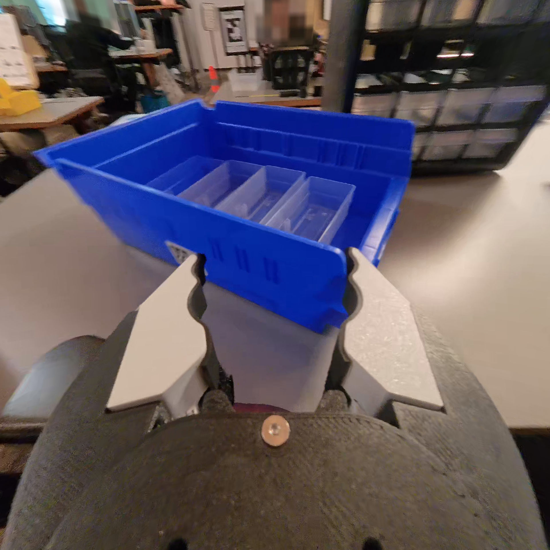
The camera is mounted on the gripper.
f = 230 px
The depth of pixel column 246, row 124 is 30.5 centimetres.
From the viewpoint of this photo, the grey bench at column 476, row 238 is 26.1 centimetres away.
Pixel column 478, row 65 has a depth from the camera of 27.2 centimetres.
Seen from the camera, pixel column 306, row 67 lies at a depth of 162.5 centimetres.
In this image, pixel column 178, row 238 is behind pixel column 154, row 344 by roughly 11.0 centimetres.
Out of pixel column 4, row 183 and pixel column 157, row 86, the one further from the camera is pixel column 157, row 86.
